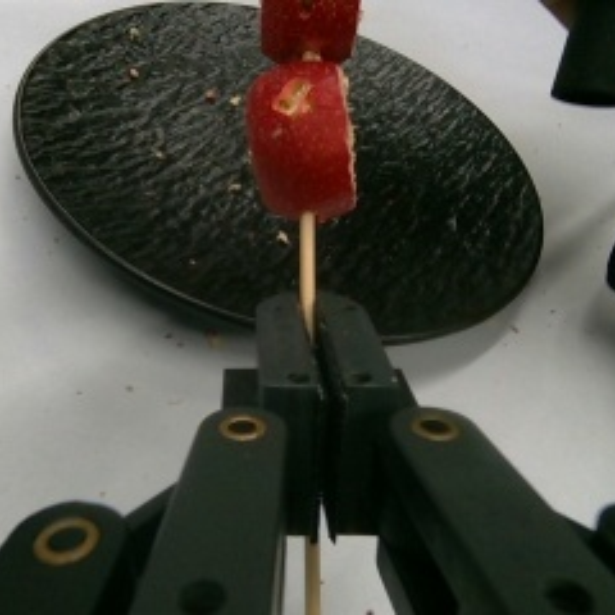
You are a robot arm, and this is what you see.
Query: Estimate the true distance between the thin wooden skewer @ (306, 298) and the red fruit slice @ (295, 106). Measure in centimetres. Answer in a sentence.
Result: I'd say 3 cm.
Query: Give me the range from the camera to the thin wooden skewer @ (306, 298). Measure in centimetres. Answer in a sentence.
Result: That's 10 cm.
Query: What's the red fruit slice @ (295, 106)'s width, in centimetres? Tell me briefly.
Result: Approximately 2 cm.
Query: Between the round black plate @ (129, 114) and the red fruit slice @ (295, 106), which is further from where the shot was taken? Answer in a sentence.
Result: The farther one is the round black plate.
